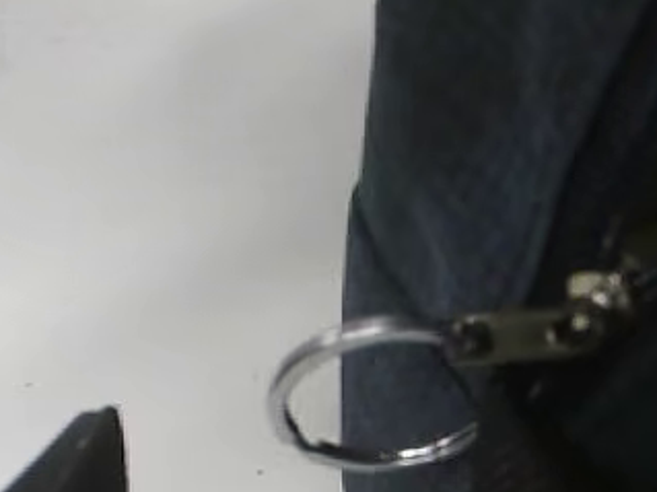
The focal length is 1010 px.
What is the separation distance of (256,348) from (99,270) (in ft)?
0.156

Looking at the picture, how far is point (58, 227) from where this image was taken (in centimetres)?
27.1

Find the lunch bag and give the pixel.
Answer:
[641,116]

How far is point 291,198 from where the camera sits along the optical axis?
277mm

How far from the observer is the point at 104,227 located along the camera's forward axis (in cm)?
27.1

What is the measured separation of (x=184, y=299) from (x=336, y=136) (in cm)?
6.7

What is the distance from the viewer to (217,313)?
25.7 centimetres

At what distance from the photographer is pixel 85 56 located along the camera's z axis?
11.98 inches

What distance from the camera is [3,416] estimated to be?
0.792ft

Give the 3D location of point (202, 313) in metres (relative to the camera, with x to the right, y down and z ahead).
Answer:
(-0.032, 0.017, 0.257)

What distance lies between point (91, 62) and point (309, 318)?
0.109 m

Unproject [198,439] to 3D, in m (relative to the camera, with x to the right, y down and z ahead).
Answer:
(-0.031, 0.046, 0.239)

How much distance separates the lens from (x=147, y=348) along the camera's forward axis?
0.252 meters

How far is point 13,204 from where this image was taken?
0.902 ft

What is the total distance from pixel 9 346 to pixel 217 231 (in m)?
0.061
